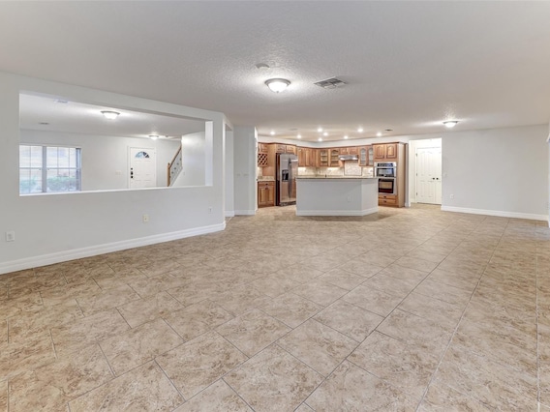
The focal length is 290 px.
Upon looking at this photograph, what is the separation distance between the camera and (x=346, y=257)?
401 cm

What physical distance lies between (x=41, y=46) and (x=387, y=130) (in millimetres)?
7767

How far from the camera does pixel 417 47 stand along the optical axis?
2.80 meters

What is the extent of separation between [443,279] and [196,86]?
3.89 m

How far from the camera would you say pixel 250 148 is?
779cm

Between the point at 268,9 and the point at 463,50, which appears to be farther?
the point at 463,50

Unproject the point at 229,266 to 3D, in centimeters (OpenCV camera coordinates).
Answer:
(-57, 76, 362)

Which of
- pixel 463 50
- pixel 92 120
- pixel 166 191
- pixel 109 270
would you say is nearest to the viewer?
pixel 463 50

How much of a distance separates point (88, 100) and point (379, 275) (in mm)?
4439

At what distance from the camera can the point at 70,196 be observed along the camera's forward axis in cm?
391

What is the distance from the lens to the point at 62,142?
829 cm

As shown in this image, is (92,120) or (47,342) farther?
(92,120)

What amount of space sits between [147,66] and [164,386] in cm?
313

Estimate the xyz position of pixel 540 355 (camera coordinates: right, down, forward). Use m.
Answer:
(1.70, 0.96, 1.89)

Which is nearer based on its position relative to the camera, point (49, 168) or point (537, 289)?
point (537, 289)

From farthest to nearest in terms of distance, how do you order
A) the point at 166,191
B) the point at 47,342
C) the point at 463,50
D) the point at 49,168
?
the point at 49,168, the point at 166,191, the point at 463,50, the point at 47,342

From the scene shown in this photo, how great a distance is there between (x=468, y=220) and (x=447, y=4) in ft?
20.9

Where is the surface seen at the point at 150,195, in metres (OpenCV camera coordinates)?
(-2.09, -0.17, 4.82)

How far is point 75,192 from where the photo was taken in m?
3.99

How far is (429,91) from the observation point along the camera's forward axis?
4302mm

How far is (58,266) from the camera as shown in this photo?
11.9 ft

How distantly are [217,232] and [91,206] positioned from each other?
2218mm

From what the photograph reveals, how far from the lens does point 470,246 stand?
15.2ft
